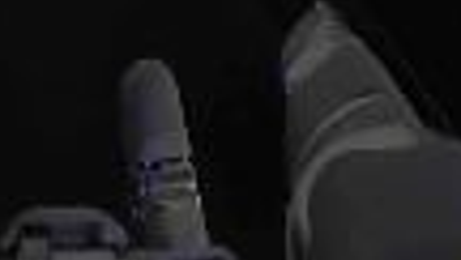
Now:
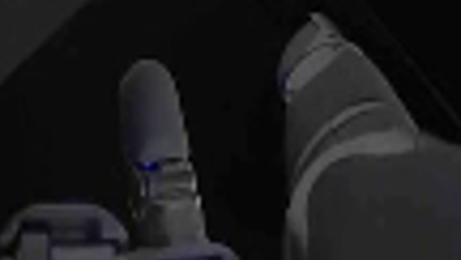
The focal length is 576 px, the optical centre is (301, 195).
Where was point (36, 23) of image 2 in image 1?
out of view
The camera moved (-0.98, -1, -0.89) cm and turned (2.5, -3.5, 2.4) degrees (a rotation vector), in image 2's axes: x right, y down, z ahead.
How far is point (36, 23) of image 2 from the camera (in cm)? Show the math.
In image 1: out of view, so can't triangulate
Depth ≈ 35.0 cm
